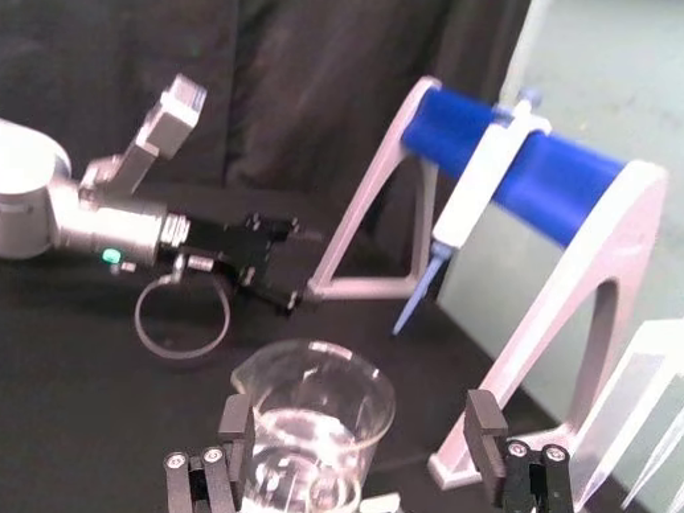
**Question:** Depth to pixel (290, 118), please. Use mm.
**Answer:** 878 mm.

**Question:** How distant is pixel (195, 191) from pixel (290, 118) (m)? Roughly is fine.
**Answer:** 0.20 m.

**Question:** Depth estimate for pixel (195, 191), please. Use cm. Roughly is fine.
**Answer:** 86 cm.

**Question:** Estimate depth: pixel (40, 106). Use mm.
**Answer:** 740 mm.

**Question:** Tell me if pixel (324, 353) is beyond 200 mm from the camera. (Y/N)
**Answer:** Y.

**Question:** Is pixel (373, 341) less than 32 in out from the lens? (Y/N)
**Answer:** Y.

